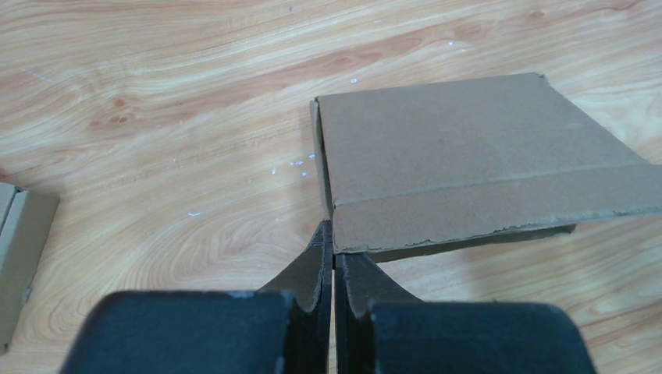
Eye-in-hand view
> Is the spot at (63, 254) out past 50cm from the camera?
Nope.
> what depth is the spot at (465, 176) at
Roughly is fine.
Approx. 13cm.
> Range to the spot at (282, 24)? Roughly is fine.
Approx. 22cm.
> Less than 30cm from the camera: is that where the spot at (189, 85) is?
Yep.
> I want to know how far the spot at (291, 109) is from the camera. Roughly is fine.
Approx. 21cm.
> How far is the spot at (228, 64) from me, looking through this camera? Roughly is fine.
Approx. 21cm.
